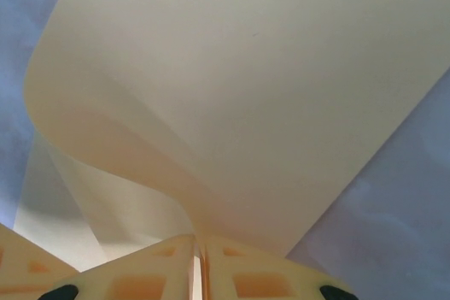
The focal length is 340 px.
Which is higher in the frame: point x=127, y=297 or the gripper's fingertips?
the gripper's fingertips

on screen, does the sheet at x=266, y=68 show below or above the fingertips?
above

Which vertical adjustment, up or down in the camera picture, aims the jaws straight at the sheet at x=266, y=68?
up

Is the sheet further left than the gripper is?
no

